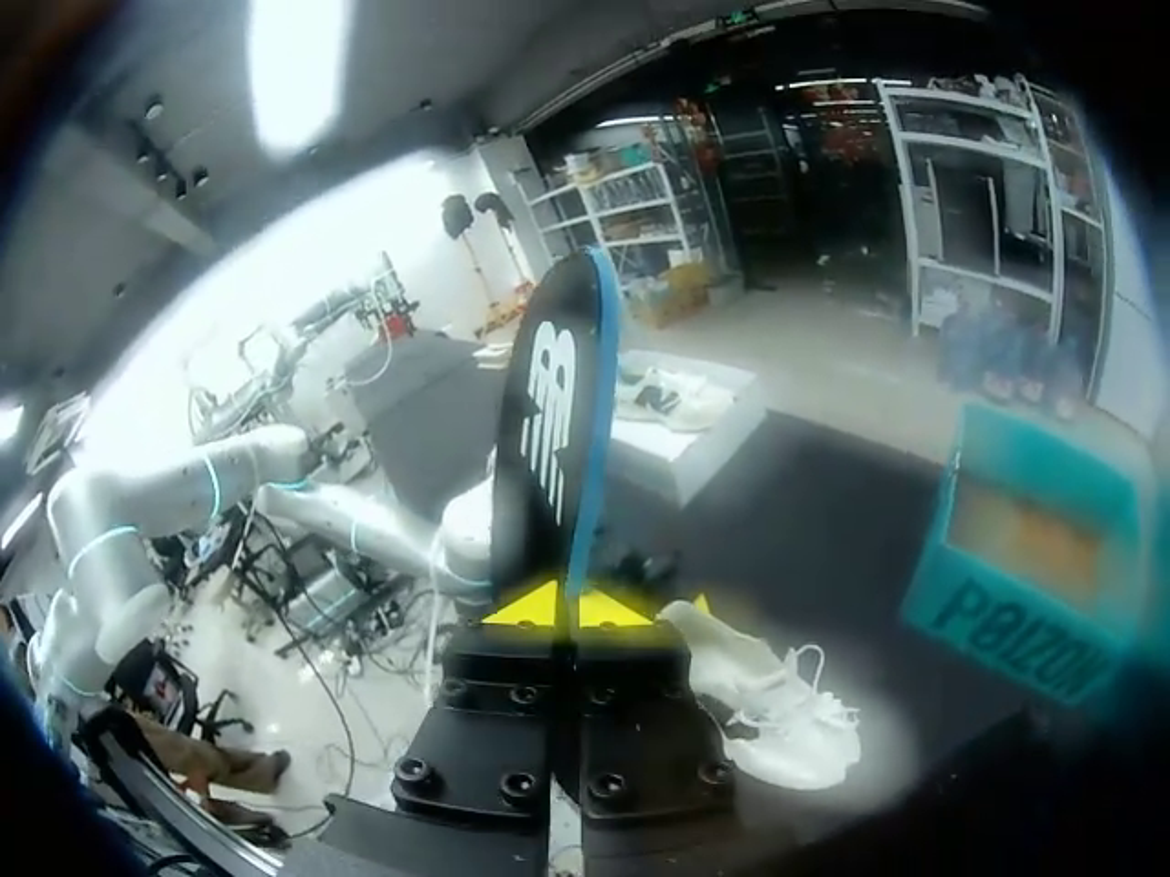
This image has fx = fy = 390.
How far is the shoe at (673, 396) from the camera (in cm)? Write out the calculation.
Physical size ≈ 10.9 cm
Edge pixels: (668, 425), (678, 373)
Apparent size = √((678 − 668)² + (425 − 373)²) = 53 px
Depth = focal length × physical size ÷ apparent size = 390 × 10.9 ÷ 53 = 80.2 cm
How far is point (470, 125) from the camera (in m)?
3.631
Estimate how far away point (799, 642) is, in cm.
36.3
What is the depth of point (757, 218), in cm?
323.9
